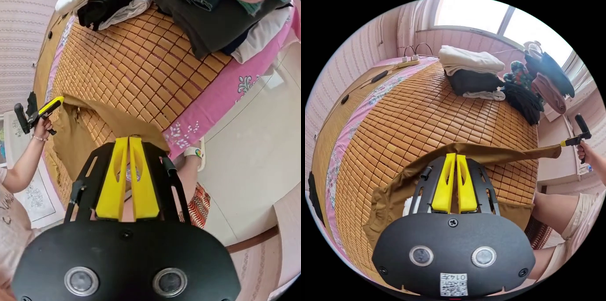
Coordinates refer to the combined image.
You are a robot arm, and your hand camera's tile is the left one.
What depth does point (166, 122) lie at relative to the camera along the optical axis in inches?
11.34

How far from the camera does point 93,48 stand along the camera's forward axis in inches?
13.87

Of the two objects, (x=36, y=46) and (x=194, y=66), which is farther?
(x=36, y=46)

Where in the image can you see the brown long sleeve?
(109,120)

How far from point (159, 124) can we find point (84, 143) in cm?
37.7

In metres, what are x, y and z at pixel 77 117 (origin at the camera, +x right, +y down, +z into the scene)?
(-0.335, -0.152, 0.487)

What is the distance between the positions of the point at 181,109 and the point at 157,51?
15.7cm

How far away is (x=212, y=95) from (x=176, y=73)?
0.092 meters

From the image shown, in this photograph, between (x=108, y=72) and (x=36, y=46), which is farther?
(x=36, y=46)

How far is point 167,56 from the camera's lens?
0.236 meters

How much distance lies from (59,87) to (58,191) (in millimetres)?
1068

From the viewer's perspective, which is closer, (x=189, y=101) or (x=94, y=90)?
(x=189, y=101)

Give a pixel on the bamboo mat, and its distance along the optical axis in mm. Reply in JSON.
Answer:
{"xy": [126, 63], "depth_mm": 297}

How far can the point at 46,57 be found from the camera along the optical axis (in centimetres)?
64.9

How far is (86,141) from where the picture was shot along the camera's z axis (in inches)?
19.17

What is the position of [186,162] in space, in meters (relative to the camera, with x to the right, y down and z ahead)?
(0.190, 0.066, 0.651)

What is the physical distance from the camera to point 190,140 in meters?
0.299

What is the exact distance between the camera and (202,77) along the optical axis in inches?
8.46

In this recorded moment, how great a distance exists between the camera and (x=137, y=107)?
32.1 cm
